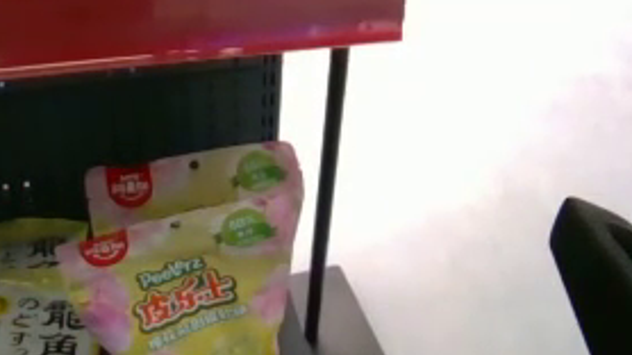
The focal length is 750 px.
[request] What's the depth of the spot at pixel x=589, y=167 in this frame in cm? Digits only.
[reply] 203
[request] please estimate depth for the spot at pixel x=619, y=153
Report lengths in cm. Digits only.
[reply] 208
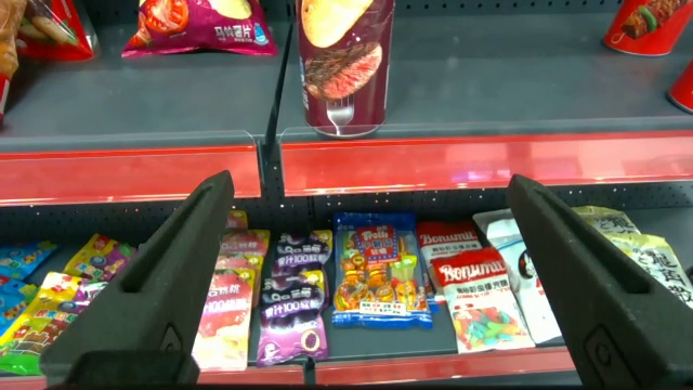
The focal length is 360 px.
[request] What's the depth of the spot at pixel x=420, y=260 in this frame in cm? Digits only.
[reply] 65
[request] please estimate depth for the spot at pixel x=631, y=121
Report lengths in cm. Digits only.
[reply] 28
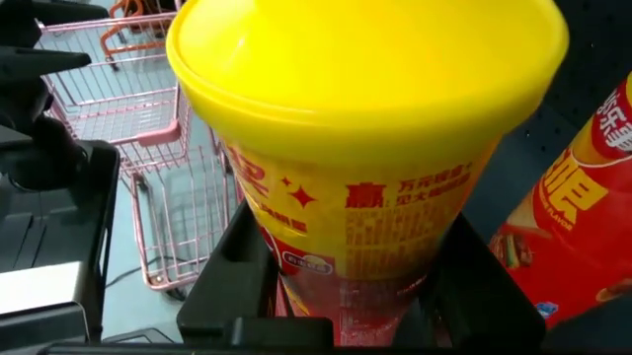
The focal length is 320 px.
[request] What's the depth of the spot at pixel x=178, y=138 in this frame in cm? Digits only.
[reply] 68
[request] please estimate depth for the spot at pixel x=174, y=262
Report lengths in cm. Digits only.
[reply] 121
